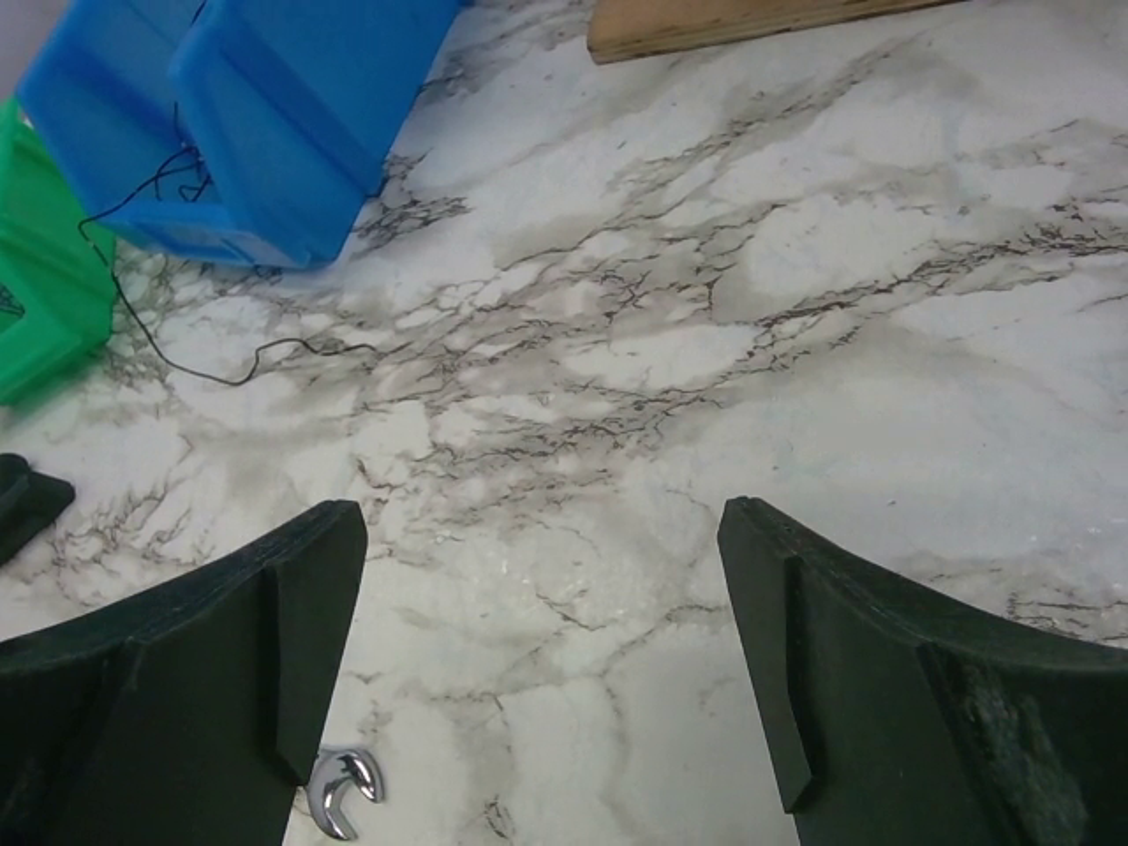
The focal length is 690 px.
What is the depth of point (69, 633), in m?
0.079
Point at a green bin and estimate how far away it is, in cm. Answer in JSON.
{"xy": [57, 286], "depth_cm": 40.7}
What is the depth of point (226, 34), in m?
0.284
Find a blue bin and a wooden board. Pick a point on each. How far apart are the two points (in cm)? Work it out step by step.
Blue bin: at (291, 92), depth ≈ 31.7 cm
Wooden board: at (628, 27), depth ≈ 32.1 cm
Difference across the image ≈ 15.9 cm
Depth difference = 32.1 - 31.7 = 0.4 cm
Total distance = √(difference across the image² + depth difference²) = √(15.9² + 0.4²) = 15.9 cm
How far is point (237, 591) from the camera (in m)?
0.094
